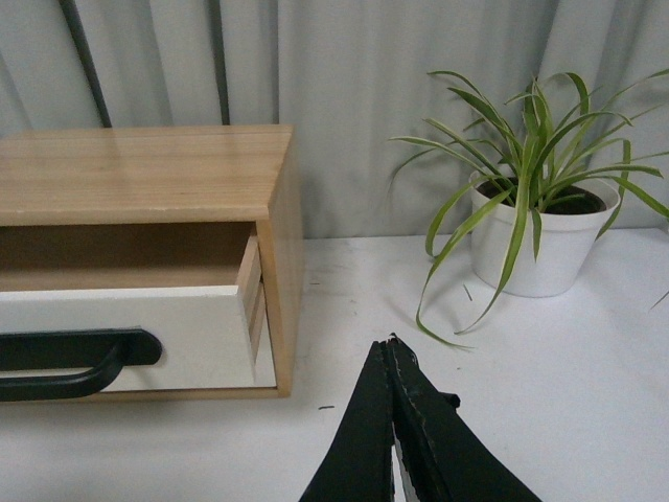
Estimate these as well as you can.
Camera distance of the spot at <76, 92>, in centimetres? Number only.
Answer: 54.4
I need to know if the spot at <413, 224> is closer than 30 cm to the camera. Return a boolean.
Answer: false
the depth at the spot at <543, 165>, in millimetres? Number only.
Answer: 519
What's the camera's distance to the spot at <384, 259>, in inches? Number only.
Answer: 25.3
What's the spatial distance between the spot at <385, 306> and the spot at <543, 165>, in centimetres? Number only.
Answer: 26.7
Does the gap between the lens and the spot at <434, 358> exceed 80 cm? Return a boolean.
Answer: false
